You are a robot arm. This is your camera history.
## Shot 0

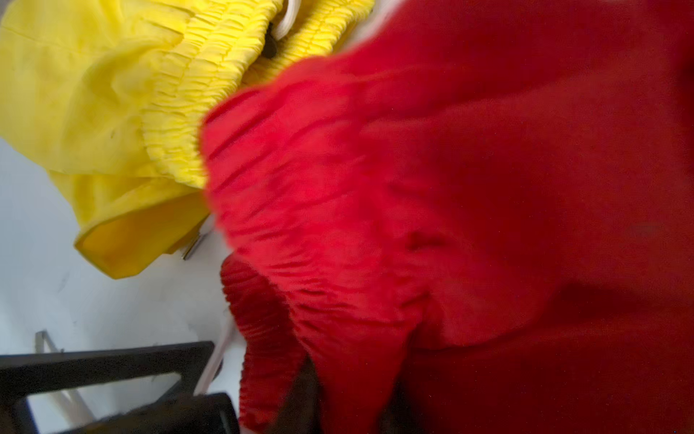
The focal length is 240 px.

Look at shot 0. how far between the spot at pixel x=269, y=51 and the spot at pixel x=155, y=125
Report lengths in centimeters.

6.2 centimeters

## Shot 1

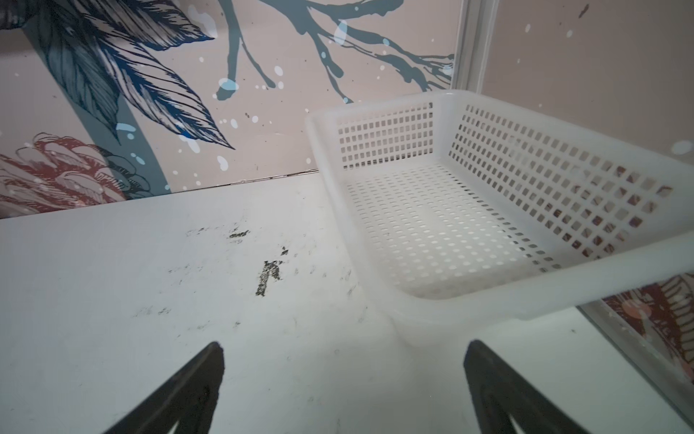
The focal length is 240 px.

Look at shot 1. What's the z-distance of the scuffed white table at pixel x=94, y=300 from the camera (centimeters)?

26.8 centimeters

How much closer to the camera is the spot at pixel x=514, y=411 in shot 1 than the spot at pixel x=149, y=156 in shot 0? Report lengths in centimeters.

4.6 centimeters

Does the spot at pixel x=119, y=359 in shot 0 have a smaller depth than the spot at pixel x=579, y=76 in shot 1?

yes

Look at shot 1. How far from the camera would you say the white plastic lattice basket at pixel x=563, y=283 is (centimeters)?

11.7 centimeters

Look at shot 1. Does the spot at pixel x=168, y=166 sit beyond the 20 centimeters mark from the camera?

yes

